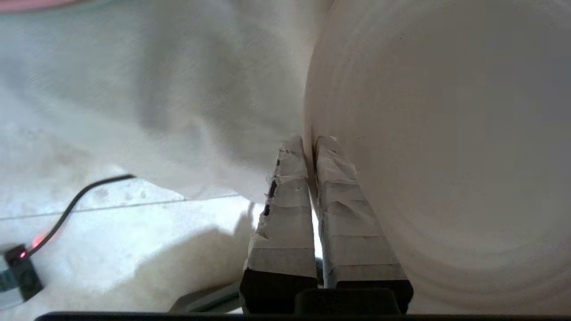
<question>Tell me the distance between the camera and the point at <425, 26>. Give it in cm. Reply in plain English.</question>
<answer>Somewhere near 16.2 centimeters.</answer>
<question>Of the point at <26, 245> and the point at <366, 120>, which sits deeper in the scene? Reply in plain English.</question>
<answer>The point at <26, 245> is farther.</answer>
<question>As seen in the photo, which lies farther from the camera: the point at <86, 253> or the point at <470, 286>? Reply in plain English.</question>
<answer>The point at <86, 253> is more distant.</answer>
